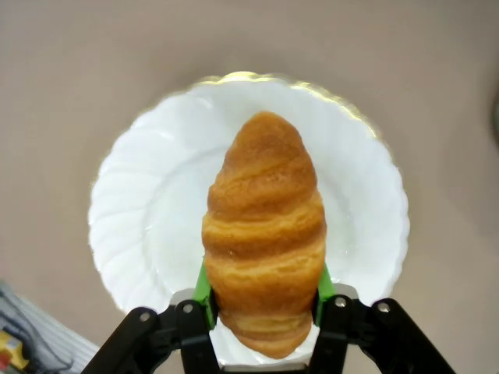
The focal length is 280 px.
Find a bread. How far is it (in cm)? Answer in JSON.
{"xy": [264, 234], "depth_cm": 10.3}
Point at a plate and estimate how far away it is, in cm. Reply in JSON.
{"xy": [140, 226], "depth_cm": 17.8}
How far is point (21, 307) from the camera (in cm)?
41.2
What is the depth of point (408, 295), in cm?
20.8
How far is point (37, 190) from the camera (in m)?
0.180
